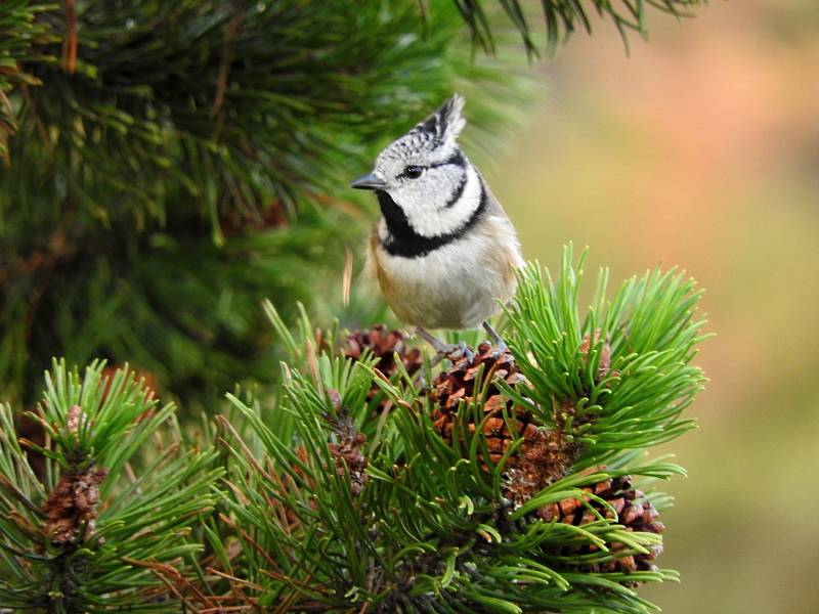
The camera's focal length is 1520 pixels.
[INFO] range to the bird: 58 centimetres
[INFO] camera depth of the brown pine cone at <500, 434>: 41 centimetres
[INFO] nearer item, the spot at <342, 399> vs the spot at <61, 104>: the spot at <342, 399>
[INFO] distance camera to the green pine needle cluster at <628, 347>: 42 centimetres
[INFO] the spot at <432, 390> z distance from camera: 42 centimetres
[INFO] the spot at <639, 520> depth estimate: 41 centimetres
